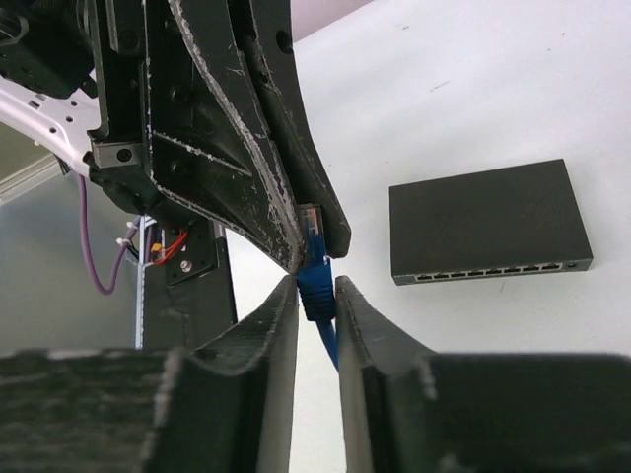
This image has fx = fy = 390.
### The point at 181,18 or the point at 330,113, farther from camera?
the point at 330,113

### The point at 291,124 or the point at 613,210, farther from camera?
the point at 613,210

### The point at 125,161 or the point at 195,57, farther from camera?
the point at 125,161

### How far away from the viewer does the point at 349,291 sit? A rough figure will do.
12 cm

### Checking: how far is the point at 330,113 from the point at 125,161? A rough figure will do.
39 cm

